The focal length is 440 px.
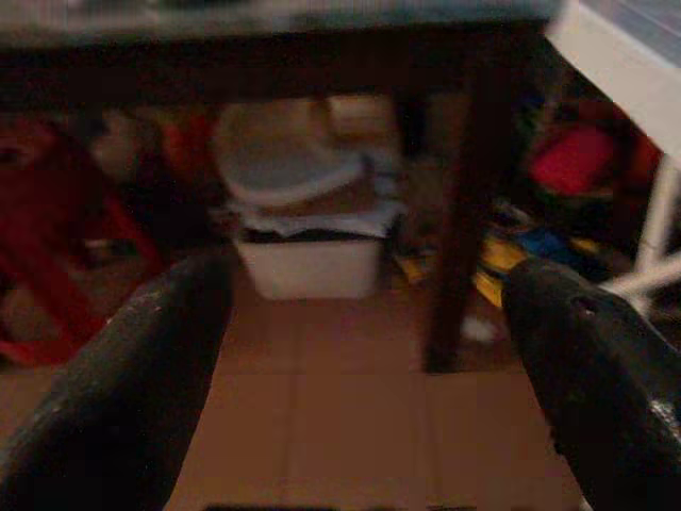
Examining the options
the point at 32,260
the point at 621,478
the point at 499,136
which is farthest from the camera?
the point at 32,260

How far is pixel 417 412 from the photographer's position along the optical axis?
2.763ft

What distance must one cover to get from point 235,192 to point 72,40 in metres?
0.491

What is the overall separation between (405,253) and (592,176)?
400mm

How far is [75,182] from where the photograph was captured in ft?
2.746

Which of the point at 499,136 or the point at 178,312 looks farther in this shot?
the point at 499,136

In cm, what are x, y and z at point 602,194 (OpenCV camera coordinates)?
(52.3, -12.0, 86.4)

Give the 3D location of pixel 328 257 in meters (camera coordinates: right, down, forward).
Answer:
(-0.031, 0.007, 0.917)

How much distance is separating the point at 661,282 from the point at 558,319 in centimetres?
57.5

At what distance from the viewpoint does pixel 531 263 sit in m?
0.097

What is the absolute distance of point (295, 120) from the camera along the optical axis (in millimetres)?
1030

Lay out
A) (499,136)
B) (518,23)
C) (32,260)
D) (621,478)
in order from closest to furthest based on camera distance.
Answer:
1. (621,478)
2. (518,23)
3. (499,136)
4. (32,260)

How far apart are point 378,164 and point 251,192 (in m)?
0.282

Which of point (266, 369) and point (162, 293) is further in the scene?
point (266, 369)

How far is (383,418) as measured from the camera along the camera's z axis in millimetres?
839

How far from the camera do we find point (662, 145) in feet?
0.835

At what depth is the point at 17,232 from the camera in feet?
2.518

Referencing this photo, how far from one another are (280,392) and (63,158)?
2.039 ft

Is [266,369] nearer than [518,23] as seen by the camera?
No

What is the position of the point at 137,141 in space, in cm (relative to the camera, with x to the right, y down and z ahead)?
(-48.0, -26.4, 101.0)

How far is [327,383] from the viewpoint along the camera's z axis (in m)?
0.895

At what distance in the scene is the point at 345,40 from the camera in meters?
0.411

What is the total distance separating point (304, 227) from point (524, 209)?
44.2 centimetres
